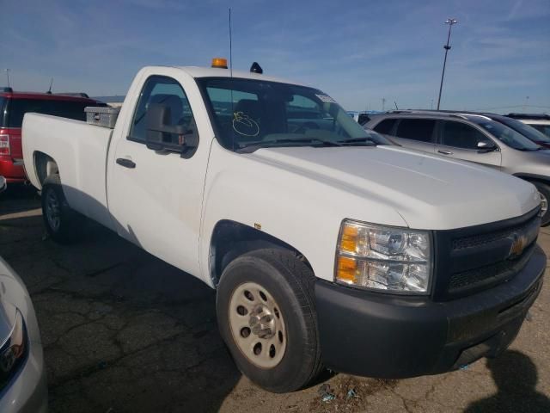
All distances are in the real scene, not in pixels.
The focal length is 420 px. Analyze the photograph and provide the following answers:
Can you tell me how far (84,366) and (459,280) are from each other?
2330 mm

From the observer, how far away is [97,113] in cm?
431

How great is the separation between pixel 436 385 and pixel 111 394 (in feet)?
6.57

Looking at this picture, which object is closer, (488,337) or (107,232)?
(488,337)

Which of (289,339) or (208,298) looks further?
(208,298)

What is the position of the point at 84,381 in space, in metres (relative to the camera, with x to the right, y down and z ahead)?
(-1.16, 1.07, 2.56)

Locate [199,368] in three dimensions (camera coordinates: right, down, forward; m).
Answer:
(-0.49, 1.06, 2.74)

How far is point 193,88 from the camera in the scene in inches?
124

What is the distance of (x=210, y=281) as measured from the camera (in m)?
2.92

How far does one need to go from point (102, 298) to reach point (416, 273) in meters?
2.79

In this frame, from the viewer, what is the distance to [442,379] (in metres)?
2.74

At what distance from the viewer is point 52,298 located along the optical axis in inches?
142

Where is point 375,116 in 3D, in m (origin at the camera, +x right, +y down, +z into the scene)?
(2.15, -1.91, 8.93)

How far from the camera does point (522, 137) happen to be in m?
7.67

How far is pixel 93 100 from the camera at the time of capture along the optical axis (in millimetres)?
7652

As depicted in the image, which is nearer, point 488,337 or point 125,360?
point 488,337

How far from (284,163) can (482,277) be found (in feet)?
4.19

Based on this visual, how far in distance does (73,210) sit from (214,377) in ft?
9.44

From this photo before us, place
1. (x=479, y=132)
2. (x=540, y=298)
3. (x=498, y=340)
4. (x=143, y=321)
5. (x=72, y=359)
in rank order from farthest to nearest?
(x=479, y=132), (x=540, y=298), (x=143, y=321), (x=72, y=359), (x=498, y=340)

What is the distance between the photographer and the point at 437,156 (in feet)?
11.3

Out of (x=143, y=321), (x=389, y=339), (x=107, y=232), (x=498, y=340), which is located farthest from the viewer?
(x=107, y=232)

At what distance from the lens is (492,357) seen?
91.9 inches

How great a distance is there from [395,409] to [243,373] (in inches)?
36.3
